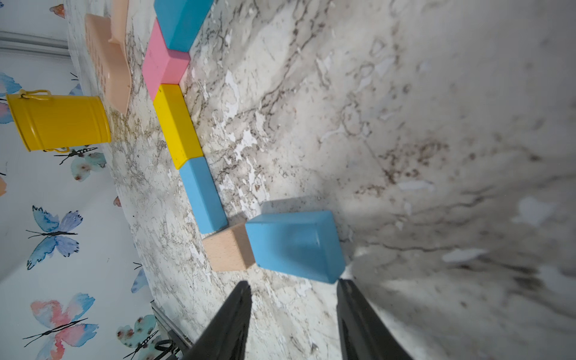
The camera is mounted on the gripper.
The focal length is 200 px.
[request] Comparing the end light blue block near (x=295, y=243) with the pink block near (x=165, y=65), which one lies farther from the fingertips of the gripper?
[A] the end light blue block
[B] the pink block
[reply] B
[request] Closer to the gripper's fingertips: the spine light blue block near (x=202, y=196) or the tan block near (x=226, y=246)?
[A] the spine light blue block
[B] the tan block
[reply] B
